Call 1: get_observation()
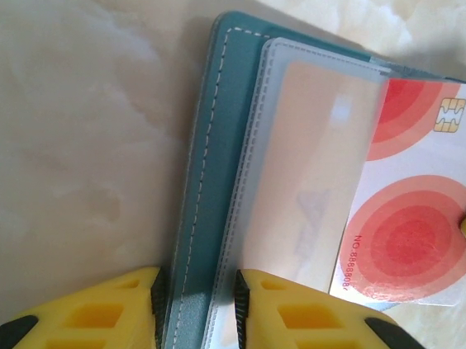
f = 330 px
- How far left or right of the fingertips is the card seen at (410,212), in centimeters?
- right: 7 cm
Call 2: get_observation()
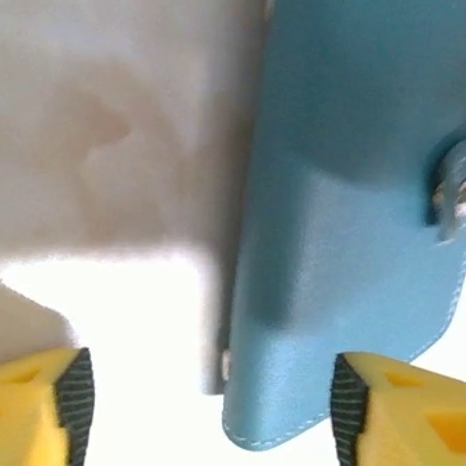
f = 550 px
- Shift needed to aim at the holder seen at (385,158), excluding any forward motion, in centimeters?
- right: 3 cm / up: 3 cm
